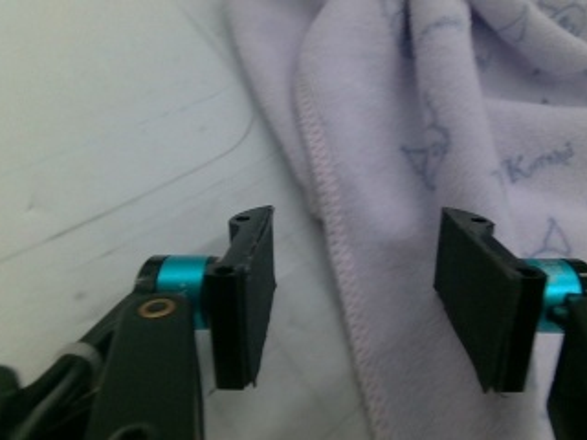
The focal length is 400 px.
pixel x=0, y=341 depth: 9.4 centimeters
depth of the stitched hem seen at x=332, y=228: 10.1 centimeters
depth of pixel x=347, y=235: 9.9 centimeters
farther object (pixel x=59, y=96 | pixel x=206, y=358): pixel x=59, y=96
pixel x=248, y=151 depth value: 13.2 centimeters
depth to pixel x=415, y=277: 9.7 centimeters
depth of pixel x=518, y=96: 16.2 centimeters
